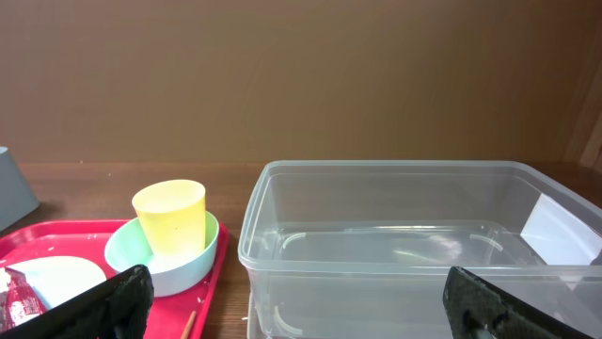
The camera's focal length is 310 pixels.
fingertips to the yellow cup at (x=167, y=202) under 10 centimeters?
No

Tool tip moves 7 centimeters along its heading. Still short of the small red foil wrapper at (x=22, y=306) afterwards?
Yes

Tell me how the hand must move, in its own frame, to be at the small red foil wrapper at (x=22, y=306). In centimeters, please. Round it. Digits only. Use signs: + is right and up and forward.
[-25, -16, 13]

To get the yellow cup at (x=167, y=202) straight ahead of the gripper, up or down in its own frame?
down

